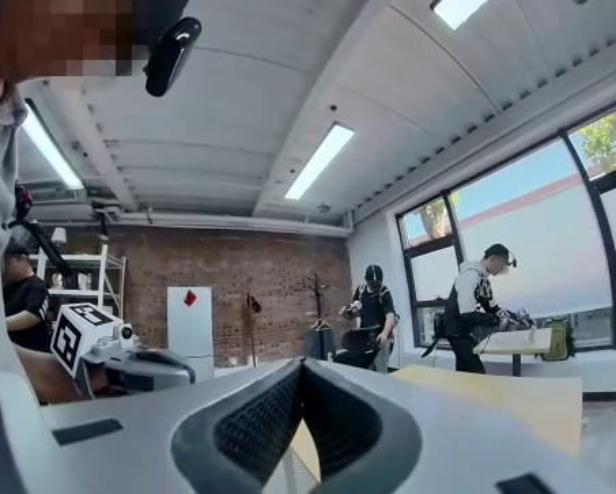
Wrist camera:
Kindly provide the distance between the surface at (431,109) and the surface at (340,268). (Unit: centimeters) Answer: 314.4
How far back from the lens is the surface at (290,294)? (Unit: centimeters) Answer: 354.4
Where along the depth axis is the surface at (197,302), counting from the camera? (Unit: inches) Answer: 91.1
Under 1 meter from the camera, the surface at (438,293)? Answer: No
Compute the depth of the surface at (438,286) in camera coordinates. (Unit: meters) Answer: 2.805
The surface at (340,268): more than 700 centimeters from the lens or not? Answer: No
